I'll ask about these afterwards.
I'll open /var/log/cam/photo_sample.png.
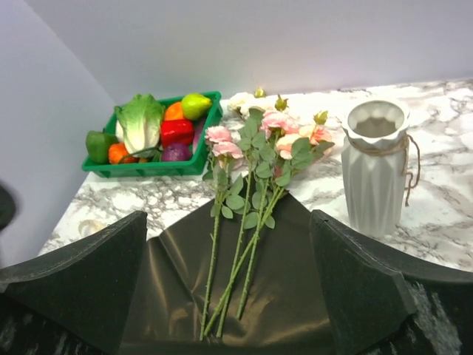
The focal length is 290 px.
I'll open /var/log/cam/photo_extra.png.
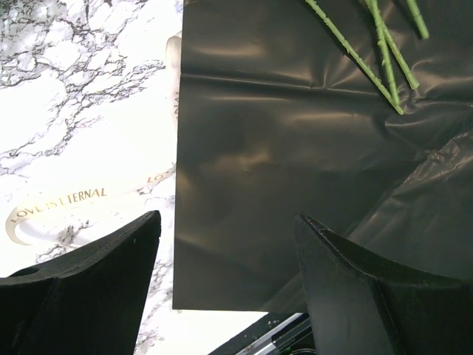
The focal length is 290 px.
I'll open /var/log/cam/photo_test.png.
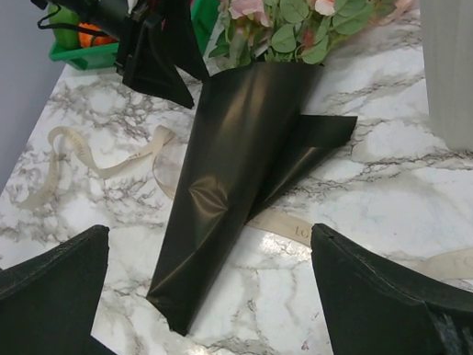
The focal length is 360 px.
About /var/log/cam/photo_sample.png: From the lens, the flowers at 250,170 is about 634 mm away.
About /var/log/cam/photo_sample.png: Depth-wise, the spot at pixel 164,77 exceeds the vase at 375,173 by 499 mm.
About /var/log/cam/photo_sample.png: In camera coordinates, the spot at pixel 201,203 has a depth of 654 mm.
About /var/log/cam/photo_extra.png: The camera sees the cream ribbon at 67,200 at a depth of 312 mm.
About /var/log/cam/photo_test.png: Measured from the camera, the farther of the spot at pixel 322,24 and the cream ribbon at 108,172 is the cream ribbon at 108,172.
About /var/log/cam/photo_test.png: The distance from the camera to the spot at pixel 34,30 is 758 mm.
